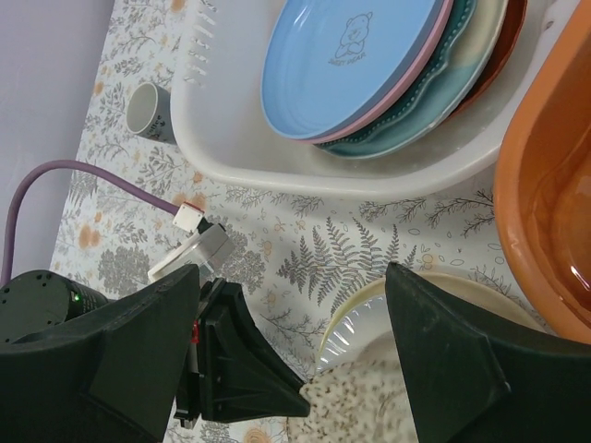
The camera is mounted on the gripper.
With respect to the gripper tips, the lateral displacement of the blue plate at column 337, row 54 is 3.6 centimetres to the right.
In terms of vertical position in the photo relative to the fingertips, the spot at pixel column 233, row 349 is further down.
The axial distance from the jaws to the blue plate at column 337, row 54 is 23.2 centimetres.
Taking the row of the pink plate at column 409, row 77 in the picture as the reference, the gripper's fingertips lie below it.
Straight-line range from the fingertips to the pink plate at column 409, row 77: 16.4 centimetres.
